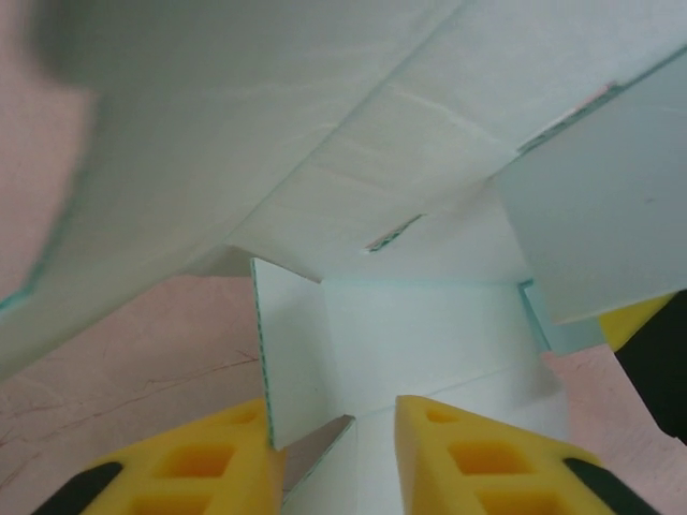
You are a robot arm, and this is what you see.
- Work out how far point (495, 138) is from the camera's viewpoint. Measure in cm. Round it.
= 7
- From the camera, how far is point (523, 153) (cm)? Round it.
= 8
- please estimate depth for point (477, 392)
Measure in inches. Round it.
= 7
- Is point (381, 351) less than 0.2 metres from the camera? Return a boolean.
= true
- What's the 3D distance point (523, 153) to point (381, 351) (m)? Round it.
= 0.07
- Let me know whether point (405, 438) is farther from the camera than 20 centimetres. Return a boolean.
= false
